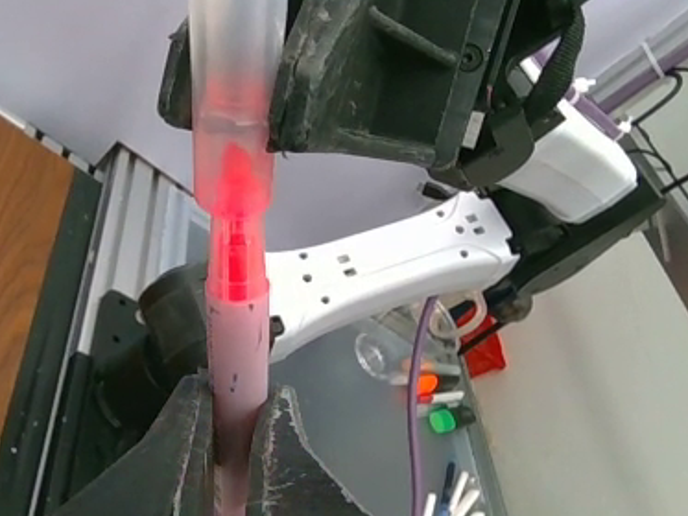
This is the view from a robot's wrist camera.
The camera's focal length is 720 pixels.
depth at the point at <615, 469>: 2326 mm.
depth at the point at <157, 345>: 444 mm.
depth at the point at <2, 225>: 532 mm.
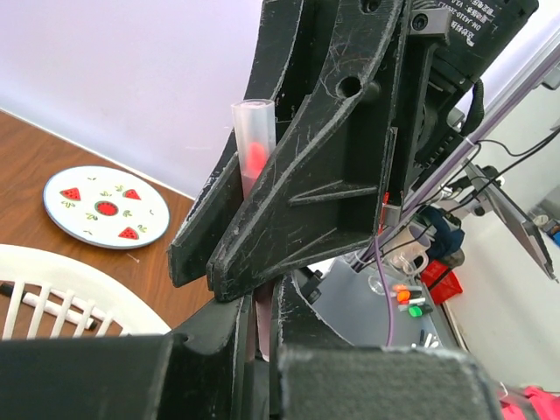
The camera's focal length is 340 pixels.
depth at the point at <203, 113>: 724 mm.
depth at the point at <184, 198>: 759 mm.
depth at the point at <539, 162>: 2331 mm.
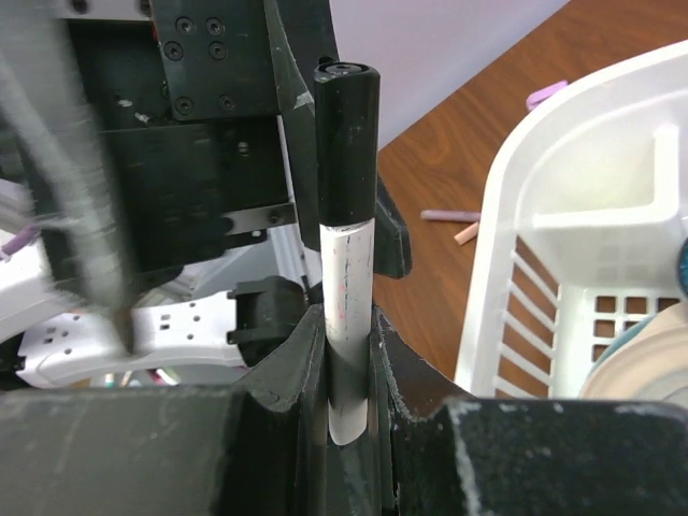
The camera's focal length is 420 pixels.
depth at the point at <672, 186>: 277 mm.
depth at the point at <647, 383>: 285 mm.
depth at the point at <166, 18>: 137 mm.
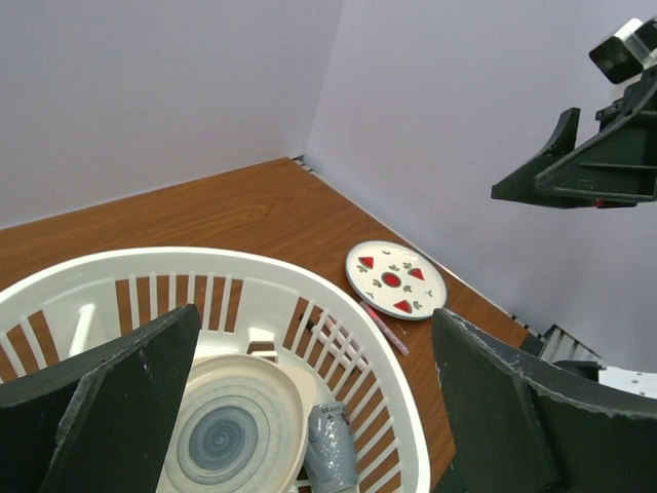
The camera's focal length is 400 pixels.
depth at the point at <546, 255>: 778 mm.
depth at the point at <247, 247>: 738 mm.
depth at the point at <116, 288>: 478 mm.
